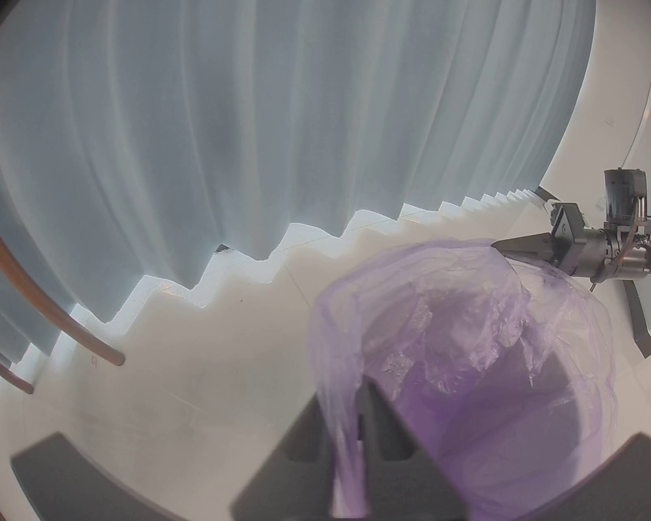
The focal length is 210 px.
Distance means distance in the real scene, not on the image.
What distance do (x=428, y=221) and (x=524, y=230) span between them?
0.62m

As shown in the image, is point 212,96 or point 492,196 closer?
point 212,96

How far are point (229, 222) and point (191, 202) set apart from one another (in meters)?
0.09

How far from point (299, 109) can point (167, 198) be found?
0.28m

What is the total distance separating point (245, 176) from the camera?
31.6cm

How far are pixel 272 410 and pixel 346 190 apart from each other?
17.32 inches

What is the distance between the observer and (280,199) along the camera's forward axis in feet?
1.46

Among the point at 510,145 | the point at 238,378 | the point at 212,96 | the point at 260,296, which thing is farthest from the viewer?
the point at 510,145

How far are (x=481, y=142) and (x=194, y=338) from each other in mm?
1022

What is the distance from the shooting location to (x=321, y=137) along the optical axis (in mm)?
389

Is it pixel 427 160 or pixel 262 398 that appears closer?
pixel 262 398

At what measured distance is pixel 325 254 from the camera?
0.53m

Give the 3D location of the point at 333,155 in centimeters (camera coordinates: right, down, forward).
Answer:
(1.3, -21.4, 40.6)

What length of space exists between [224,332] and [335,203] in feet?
1.18

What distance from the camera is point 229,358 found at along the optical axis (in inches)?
13.02

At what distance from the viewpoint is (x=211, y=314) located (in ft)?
1.27

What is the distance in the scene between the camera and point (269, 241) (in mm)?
438

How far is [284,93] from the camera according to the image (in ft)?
1.05

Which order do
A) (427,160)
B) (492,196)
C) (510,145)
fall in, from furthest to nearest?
(492,196) > (510,145) > (427,160)

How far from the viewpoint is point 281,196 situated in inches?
17.54

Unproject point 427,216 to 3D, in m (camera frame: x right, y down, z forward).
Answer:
(0.380, -0.168, 0.722)

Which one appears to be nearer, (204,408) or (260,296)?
(204,408)

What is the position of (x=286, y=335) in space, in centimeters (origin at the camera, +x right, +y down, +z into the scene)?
(-7.4, 13.8, 37.2)
